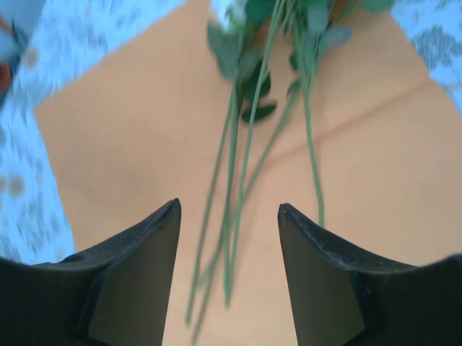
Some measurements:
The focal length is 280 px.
Prompt: Is the tool center point of the end effector to the right of the paper @ (115,130)? (yes/no)
Response: Yes

Prompt: Will the fingertips go beyond the stems @ (232,158) if the gripper is pushed forward 50 cm? (yes/no)
Response: Yes

Prompt: The stems @ (232,158) doesn't move. Which way, right or left, does the paper @ (115,130) need to travel in the image to reach it?
Response: right

